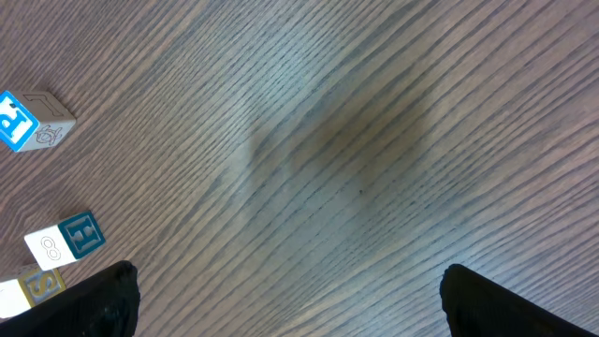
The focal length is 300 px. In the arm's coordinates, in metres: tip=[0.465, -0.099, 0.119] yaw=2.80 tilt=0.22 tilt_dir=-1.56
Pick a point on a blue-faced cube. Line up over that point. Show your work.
Blue-faced cube: at (36, 120)
Where the gripper would land: (311, 178)
Offset right in the image ≈ -0.186 m
Offset up in the image ≈ 0.040 m
Image right, in the arm's axes = (cos(yaw), sin(yaw)) = (cos(2.80), sin(2.80)) = (-0.942, 0.335)
Image up, in the arm's axes = (-sin(yaw), cos(yaw)) = (-0.335, -0.942)
Move = offset right × image right + offset up × image up = -0.186 × (-0.942, 0.335) + 0.040 × (-0.335, -0.942) = (0.162, -0.100) m
Target = tip + move = (0.465, -0.099) + (0.162, -0.100) = (0.627, -0.199) m
Length of the move = √(0.162² + (-0.100)²) = 0.190 m
Already lined up (within 0.02 m)? 0.190 ≥ 0.02, so no
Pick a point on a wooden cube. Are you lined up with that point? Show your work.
Wooden cube: at (32, 285)
Where the gripper would land: (311, 178)
Offset right in the image ≈ -0.222 m
Offset up in the image ≈ -0.090 m
Image right, in the arm's axes = (cos(yaw), sin(yaw)) = (cos(2.80), sin(2.80)) = (-0.942, 0.335)
Image up, in the arm's axes = (-sin(yaw), cos(yaw)) = (-0.335, -0.942)
Move = offset right × image right + offset up × image up = -0.222 × (-0.942, 0.335) + (-0.090) × (-0.335, -0.942) = (0.239, 0.010) m
Target = tip + move = (0.465, -0.099) + (0.239, 0.010) = (0.704, -0.089) m
Length of the move = √(0.239² + 0.010²) = 0.239 m
Lined up (within 0.02 m)? 0.239 ≥ 0.02, so no
